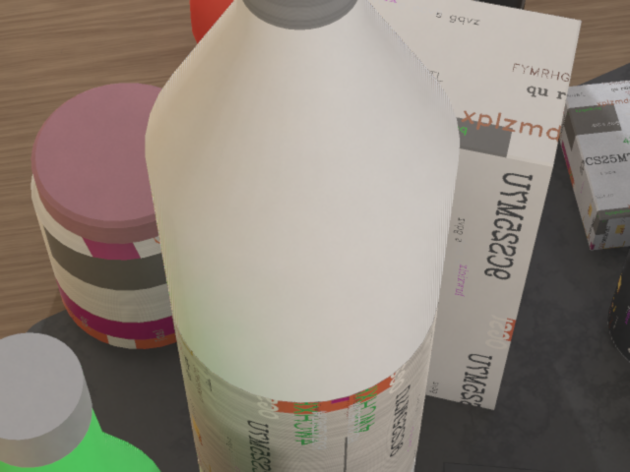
the surface at x=404, y=265 z distance from camera: 387 millimetres
depth offset the jar at x=103, y=215 relative to the surface at x=243, y=318: 142 millimetres
proximity winner the surface at x=336, y=197 vs the surface at x=110, y=209: the surface at x=336, y=197
